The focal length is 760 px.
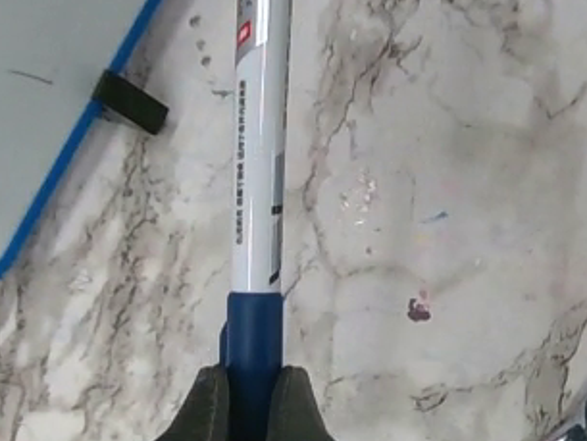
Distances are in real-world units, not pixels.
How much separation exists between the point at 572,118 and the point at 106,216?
190 mm

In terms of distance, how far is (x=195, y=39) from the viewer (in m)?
0.328

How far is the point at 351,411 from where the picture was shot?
283mm

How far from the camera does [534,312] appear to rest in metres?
0.276

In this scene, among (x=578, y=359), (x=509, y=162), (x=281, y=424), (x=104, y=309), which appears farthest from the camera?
(x=104, y=309)

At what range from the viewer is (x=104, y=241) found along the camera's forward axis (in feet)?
1.044

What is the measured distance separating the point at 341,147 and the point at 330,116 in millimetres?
14

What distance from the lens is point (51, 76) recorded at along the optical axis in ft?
0.955

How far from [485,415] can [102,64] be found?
0.201 metres

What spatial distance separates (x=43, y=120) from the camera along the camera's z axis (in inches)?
11.62

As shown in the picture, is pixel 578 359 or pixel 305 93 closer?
pixel 578 359

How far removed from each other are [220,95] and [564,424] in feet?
0.614

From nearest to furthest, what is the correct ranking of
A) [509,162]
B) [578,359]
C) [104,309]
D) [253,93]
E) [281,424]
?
[281,424]
[253,93]
[578,359]
[509,162]
[104,309]

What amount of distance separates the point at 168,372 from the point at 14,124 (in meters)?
0.112

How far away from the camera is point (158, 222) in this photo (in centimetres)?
31.5

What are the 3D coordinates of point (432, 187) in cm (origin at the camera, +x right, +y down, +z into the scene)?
(5.3, -1.2, 29.4)

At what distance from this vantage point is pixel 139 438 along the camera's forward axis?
0.298 metres

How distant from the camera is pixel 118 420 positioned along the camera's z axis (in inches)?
11.85

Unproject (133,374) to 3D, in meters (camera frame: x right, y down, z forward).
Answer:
(-0.065, 0.063, 0.304)

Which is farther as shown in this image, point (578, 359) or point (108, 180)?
point (108, 180)

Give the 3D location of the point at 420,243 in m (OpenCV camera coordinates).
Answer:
(0.049, 0.009, 0.290)

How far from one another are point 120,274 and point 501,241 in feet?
0.505

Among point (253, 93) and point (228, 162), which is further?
point (228, 162)
